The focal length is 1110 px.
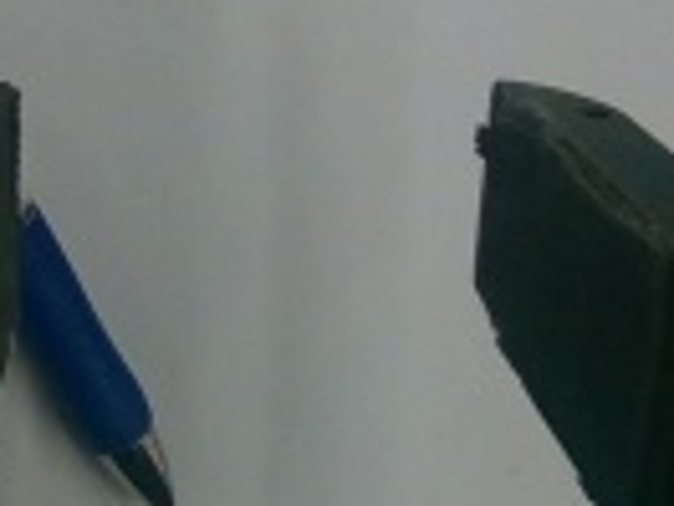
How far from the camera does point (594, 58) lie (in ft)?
0.72

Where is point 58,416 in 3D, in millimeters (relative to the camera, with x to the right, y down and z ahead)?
(-42, 24, 165)

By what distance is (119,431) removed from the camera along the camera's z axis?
16.6cm

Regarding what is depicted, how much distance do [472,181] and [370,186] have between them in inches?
0.90

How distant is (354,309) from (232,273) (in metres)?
0.03

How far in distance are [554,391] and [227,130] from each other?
0.09 m

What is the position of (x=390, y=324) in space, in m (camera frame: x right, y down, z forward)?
(0.009, 0.012, 0.200)

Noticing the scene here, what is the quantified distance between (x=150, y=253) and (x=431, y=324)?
59mm

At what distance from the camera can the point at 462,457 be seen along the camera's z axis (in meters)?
0.22

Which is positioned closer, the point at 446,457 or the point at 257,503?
the point at 257,503

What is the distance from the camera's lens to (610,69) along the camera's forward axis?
0.22 meters

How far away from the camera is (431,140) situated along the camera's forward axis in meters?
0.20

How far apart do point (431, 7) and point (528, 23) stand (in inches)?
0.92

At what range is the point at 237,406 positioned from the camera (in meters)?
0.18

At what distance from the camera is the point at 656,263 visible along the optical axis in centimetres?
8.0

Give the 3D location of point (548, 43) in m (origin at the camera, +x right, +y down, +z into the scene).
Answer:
(0.039, -0.039, 0.211)

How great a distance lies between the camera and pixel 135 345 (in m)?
0.17

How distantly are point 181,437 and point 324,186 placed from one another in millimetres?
47

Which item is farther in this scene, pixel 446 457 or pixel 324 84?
pixel 446 457

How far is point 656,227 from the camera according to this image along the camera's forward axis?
83 millimetres
